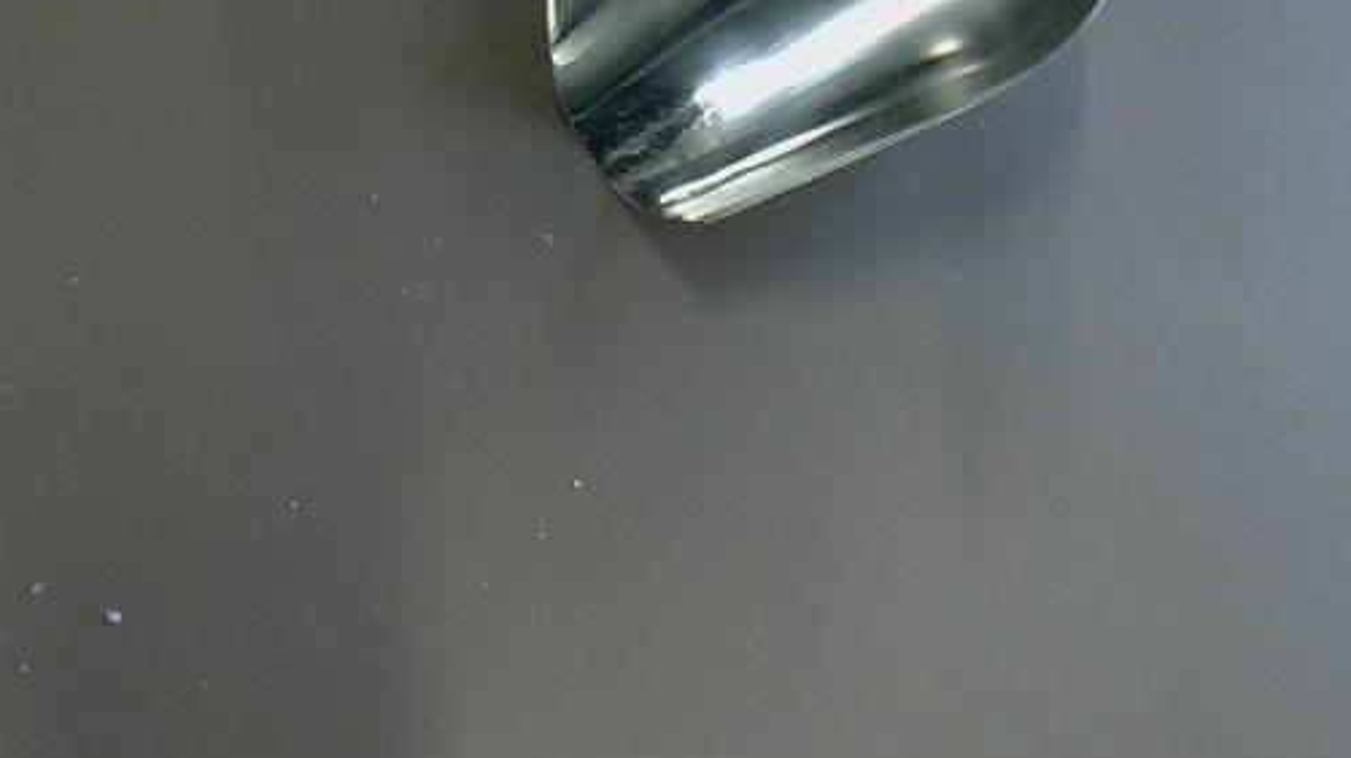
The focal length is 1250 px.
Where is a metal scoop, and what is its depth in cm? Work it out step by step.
Pixel: (813, 41)
Edges: (548, 57), (1044, 57)
Size in the image = 1044 - 548 = 496 px
Physical size: about 12.0 cm
Distance from the camera = focal length * physical size / size in the image = 1250 * 12.0 / 496 = 30.2 cm
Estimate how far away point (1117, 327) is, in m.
0.336
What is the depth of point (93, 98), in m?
0.305
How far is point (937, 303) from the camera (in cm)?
33.1
